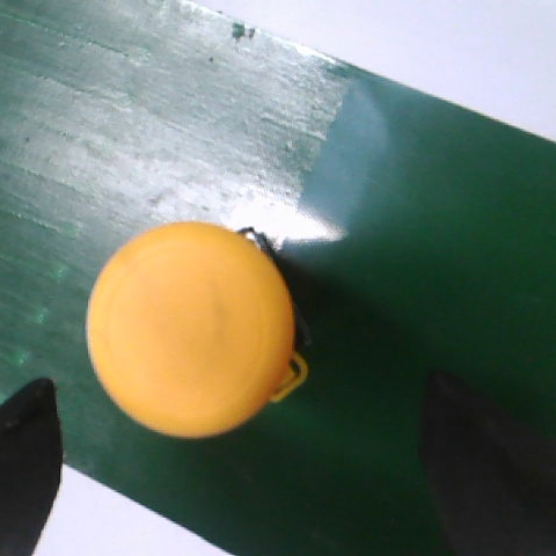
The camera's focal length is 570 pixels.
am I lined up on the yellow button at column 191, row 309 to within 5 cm yep
